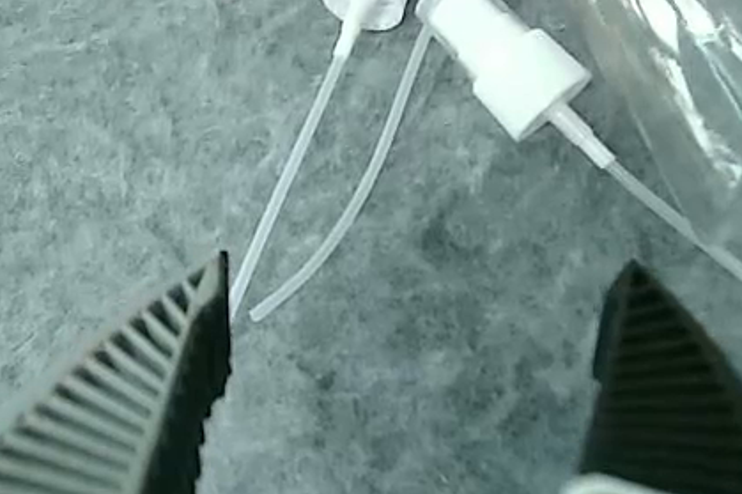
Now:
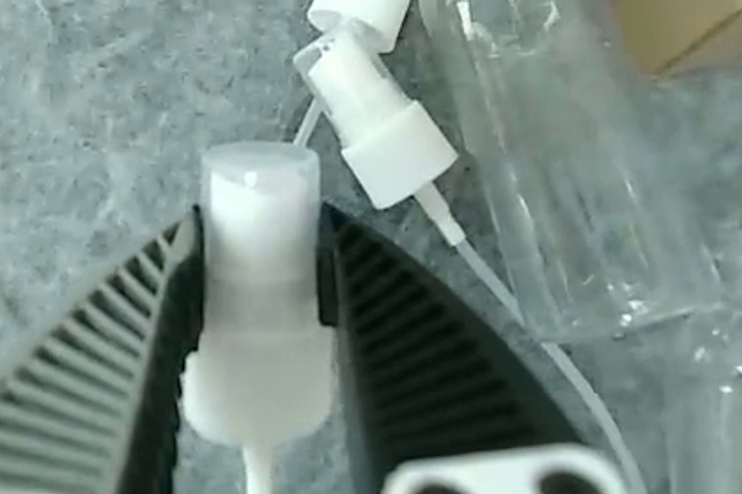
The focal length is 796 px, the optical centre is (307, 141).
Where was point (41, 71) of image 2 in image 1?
[209, 55]
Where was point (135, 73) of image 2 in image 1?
[292, 47]
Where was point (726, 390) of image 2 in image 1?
out of view
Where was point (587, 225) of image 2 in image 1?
out of view
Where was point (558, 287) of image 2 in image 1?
[741, 201]
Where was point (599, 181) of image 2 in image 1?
out of view
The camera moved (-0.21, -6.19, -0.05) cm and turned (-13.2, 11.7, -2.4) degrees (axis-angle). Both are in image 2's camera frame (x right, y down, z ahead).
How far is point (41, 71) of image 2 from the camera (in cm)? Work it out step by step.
Same point in image 1: (209, 55)
Lens distortion: small
Corrected for the turn = (209, 55) rotated by (13.2, -11.7, 2.4) degrees = (34, -157)
Disparity in y = -157 - 71 = -228 px
Pixels from centre = -157 - 141 = -298 px
Depth = (focal length * move down - pixels from centre * move ahead) / disparity = (796 * (-6.19) - (-298) * (-0.05)) / (-228) = (-4927.24 - 14.9) / (-228) = -4942.14 / (-228) = 21.7 cm
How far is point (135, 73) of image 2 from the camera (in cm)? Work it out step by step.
Same point in image 1: (292, 47)
Lens distortion: small
Corrected for the turn = (292, 47) rotated by (13.2, -11.7, 2.4) degrees = (128, -158)
Disparity in y = -158 - 73 = -231 px
Pixels from centre = -158 - 141 = -299 px
Depth = (focal length * move down - pixels from centre * move ahead) / disparity = (796 * (-6.19) - (-299) * (-0.05)) / (-231) = (-4927.24 - 14.95) / (-231) = -4942.19 / (-231) = 21.4 cm
